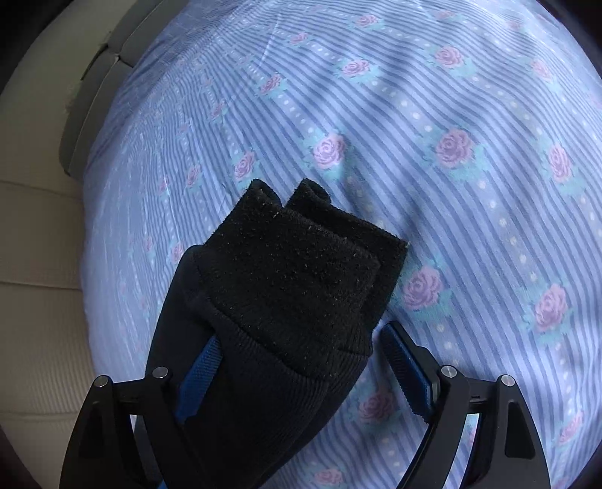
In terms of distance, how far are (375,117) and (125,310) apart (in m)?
0.394

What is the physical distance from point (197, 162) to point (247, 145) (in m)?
0.070

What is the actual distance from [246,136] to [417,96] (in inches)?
5.22

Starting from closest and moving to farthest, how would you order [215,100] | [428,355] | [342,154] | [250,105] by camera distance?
1. [428,355]
2. [342,154]
3. [250,105]
4. [215,100]

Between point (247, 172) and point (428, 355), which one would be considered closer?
point (428, 355)

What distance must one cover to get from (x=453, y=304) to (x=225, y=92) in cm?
27.6

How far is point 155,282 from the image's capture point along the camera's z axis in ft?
0.733

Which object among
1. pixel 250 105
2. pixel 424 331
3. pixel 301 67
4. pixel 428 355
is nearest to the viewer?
pixel 428 355

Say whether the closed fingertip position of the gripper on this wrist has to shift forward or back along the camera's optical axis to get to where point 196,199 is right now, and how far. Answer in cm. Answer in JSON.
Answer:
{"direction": "forward", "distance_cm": 6.3}

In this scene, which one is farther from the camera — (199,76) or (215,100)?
(199,76)

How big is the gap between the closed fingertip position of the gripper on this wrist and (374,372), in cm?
4.8

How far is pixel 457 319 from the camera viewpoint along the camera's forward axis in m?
0.089

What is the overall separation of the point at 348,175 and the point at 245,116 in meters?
0.120

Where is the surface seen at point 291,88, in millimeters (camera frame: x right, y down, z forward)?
(-10, -137, 149)

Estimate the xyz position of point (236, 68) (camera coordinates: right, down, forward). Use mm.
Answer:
(-81, -227, 197)

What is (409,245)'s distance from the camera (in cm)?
10.4

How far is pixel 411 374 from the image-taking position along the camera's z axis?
0.239 feet

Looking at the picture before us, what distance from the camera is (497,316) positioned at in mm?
79

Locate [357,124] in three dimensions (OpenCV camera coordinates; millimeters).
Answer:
(32, -82, 121)

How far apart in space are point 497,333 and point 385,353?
0.059m

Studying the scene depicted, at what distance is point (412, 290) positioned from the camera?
0.102 meters

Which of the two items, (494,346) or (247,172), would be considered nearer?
(494,346)

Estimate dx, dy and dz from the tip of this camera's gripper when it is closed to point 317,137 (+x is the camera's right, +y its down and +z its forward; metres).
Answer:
(0.008, -0.114, 0.004)

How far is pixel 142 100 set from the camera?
44.0cm

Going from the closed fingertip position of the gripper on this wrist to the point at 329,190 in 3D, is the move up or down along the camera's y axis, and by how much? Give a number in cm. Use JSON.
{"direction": "up", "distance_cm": 7.5}

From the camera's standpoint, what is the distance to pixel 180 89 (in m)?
0.272

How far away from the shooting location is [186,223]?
19.6 centimetres
